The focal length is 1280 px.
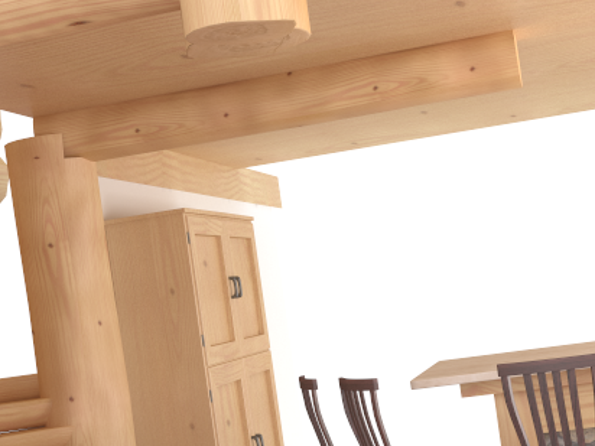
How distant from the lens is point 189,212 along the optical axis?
8.73 metres

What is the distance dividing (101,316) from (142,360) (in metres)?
0.76

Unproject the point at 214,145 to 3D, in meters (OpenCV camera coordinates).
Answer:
(-0.68, -0.63, 10.54)

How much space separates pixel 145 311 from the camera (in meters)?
8.67

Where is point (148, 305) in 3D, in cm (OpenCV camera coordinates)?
(-102, 56, 866)

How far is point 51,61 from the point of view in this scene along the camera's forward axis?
21.2 ft

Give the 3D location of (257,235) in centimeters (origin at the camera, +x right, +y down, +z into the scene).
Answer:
(-40, 14, 1296)

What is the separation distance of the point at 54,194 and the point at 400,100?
7.22 ft

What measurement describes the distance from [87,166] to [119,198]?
1.14m

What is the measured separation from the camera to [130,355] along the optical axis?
8684mm

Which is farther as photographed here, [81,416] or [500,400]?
[81,416]

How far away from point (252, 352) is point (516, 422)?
16.0 feet

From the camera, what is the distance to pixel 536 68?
29.3ft

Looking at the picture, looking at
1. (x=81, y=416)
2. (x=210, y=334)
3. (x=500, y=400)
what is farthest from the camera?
(x=210, y=334)

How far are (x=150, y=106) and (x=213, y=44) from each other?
3.45m

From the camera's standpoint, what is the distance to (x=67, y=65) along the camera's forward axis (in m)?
6.62

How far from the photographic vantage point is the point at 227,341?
30.4 feet

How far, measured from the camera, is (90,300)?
26.0 ft

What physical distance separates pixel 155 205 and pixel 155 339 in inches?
62.6

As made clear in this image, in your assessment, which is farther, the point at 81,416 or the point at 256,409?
the point at 256,409

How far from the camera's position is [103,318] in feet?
26.3

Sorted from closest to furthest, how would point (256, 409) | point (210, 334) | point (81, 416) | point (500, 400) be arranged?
point (500, 400) < point (81, 416) < point (210, 334) < point (256, 409)
